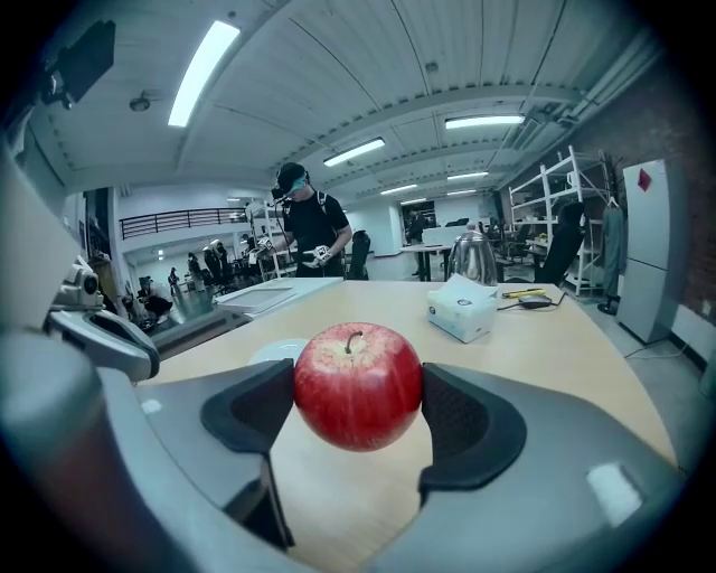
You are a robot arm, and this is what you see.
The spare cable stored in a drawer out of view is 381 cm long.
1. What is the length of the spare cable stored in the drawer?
The spare cable is 381 cm long.
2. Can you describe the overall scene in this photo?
A gripper holds a red apple above a light wooden table, where a tissue box and a shiny metal kettle-like object also stand. Behind the table, a person in dark clothing wears a headset and gloves. The setting is a large workshop-like room with shelves, chairs and a tall pale cabinet or fridge.
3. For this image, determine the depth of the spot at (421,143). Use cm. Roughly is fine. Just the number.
288
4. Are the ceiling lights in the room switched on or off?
The ceiling lights are switched on.
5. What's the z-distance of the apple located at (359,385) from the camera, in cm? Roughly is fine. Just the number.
7
